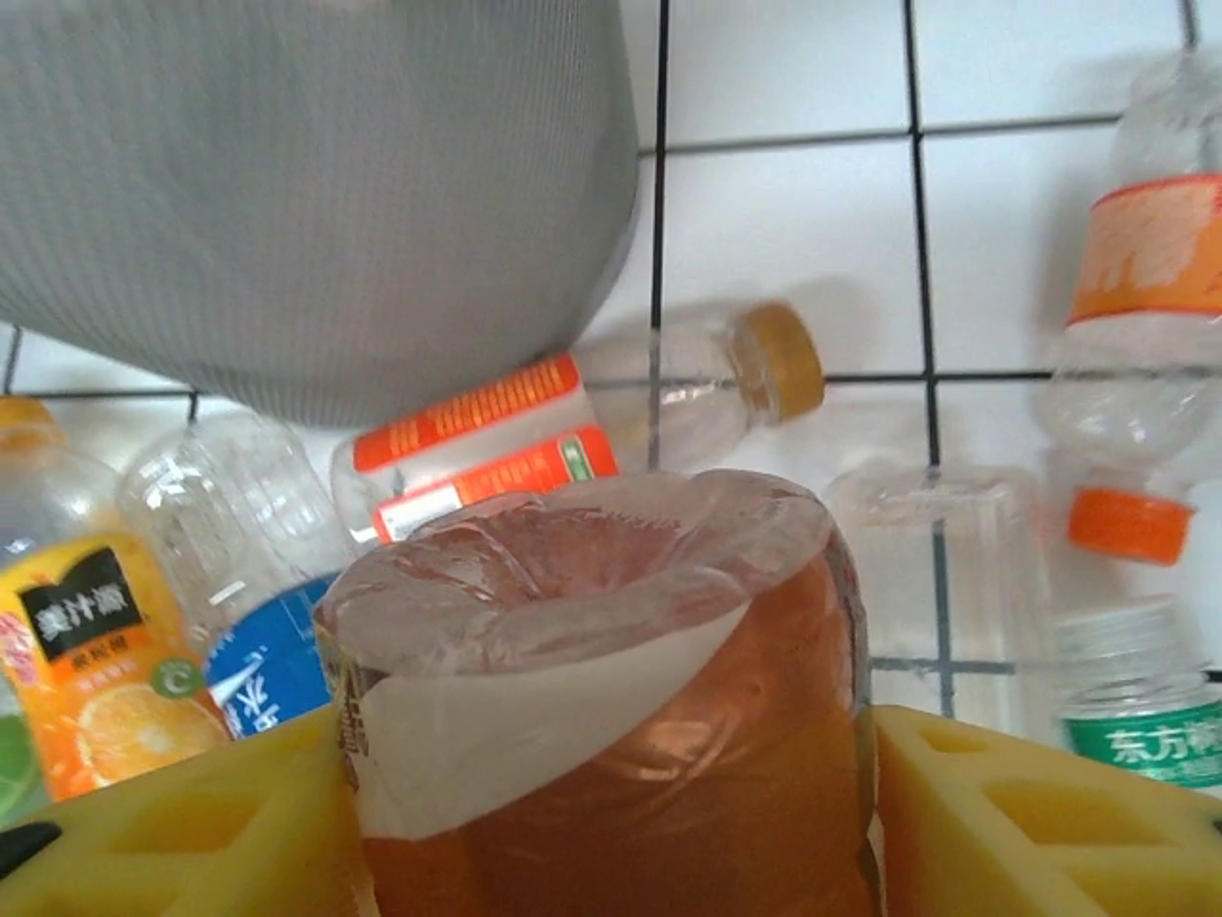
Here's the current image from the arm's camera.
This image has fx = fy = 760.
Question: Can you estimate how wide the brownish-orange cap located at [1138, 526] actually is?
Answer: 0.8 in

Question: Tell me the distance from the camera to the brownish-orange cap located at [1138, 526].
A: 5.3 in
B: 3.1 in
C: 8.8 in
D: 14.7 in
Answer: C

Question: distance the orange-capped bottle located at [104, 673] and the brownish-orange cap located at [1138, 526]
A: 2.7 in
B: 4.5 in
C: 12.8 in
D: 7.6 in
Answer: C

